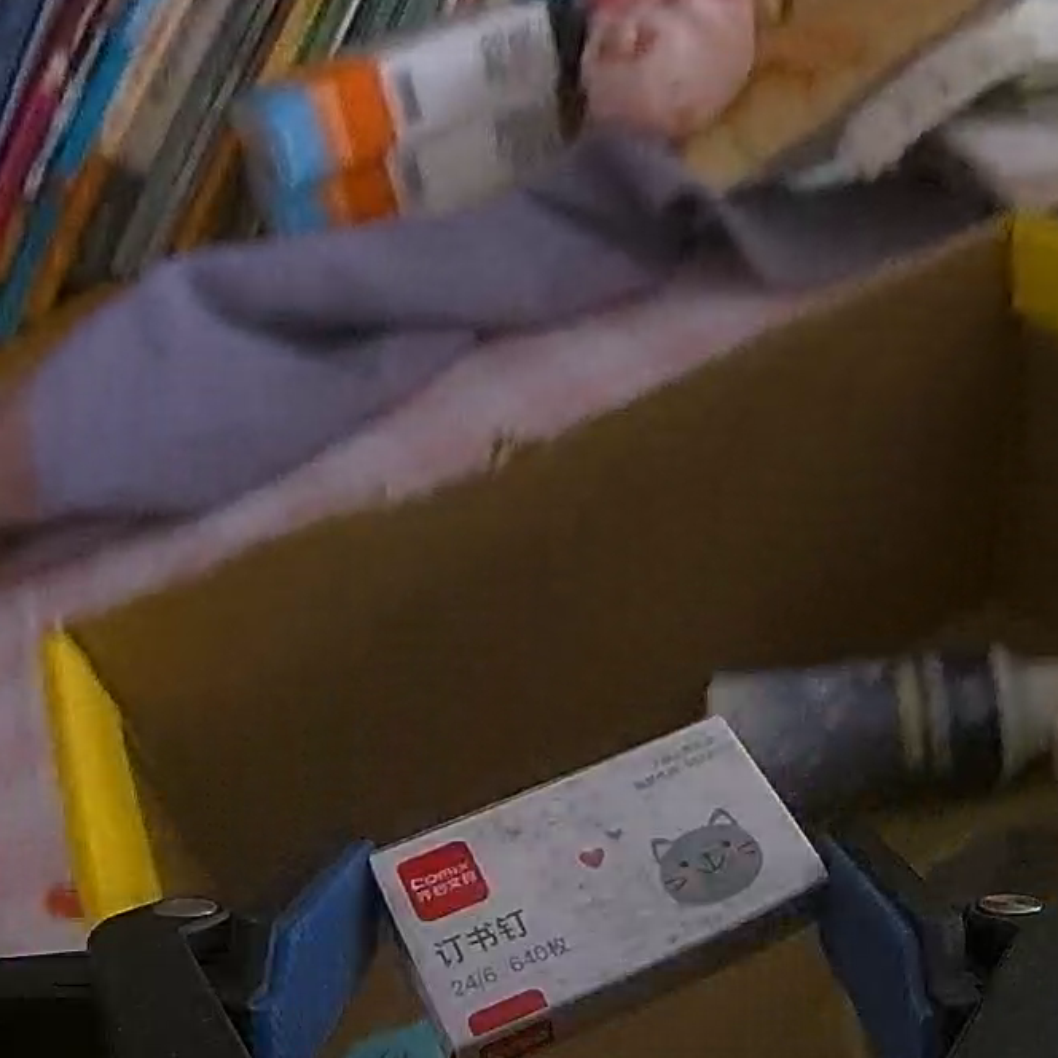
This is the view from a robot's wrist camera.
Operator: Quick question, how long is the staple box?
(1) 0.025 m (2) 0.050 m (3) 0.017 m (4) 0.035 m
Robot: (2)
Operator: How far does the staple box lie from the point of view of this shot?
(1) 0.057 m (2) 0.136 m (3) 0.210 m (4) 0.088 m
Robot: (2)
